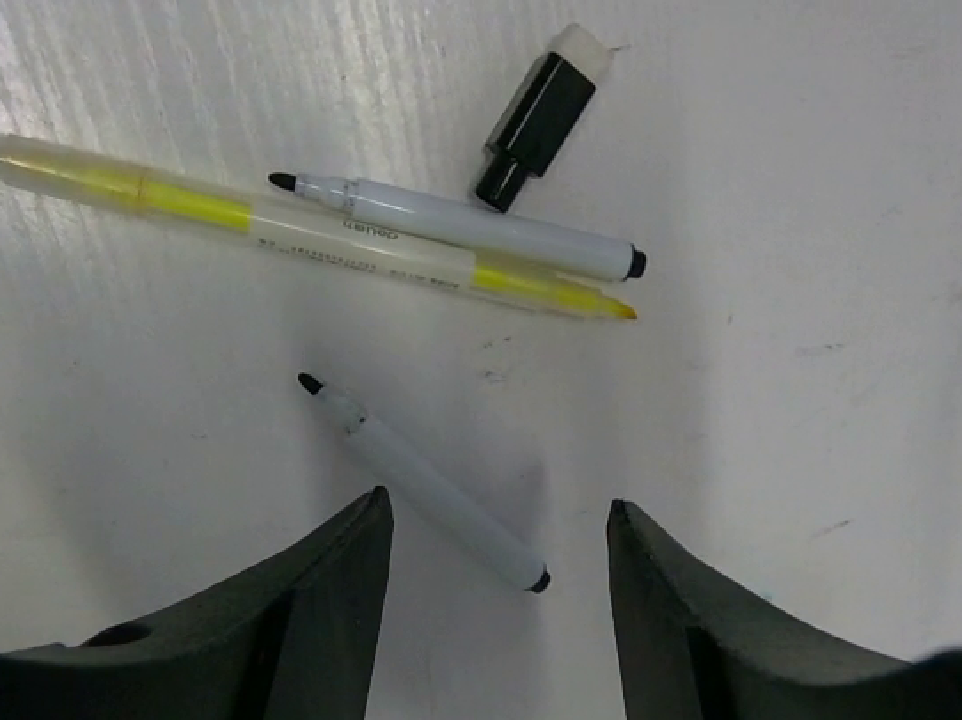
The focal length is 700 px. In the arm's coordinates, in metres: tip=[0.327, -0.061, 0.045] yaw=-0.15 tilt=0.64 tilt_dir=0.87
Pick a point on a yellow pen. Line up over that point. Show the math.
Yellow pen: at (31, 164)
Going straight down, the gripper lands at: (456, 452)
Offset right in the picture ≈ -0.082 m
Offset up in the picture ≈ 0.069 m
Picture right, in the arm's axes = (cos(yaw), sin(yaw)) = (cos(-0.15), sin(-0.15)) = (0.989, -0.149)
Picture up, in the arm's axes = (-sin(yaw), cos(yaw)) = (0.149, 0.989)
Move = offset right × picture right + offset up × picture up = -0.082 × (0.989, -0.149) + 0.069 × (0.149, 0.989) = (-0.071, 0.080) m
Target = tip + move = (0.327, -0.061) + (-0.071, 0.080) = (0.256, 0.019) m
Length of the move = √((-0.071)² + 0.080²) = 0.107 m
Lined up before moving (within 0.02 m)? 0.107 ≥ 0.02, so no
